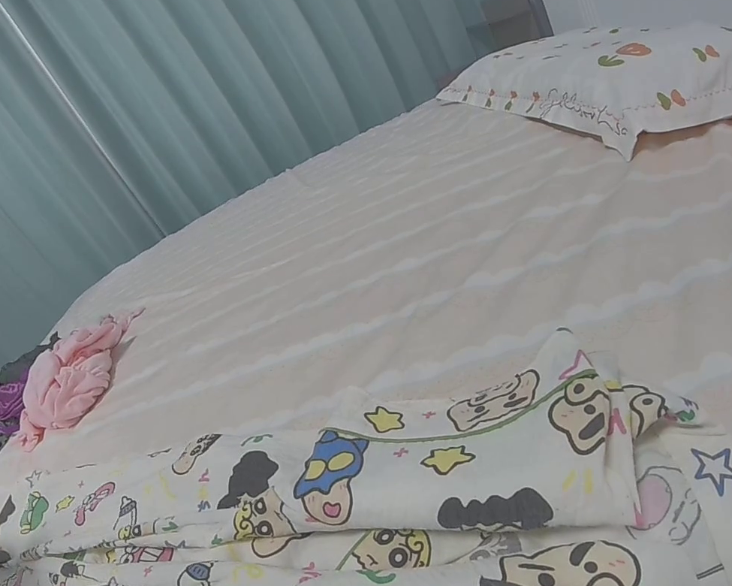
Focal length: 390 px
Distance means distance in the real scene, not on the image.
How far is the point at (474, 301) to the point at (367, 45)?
1.48 m
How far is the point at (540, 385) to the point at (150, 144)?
1.76 m
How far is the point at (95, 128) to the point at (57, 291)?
0.91 m
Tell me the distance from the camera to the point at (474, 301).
0.32 m
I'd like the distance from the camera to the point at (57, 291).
1.71 m
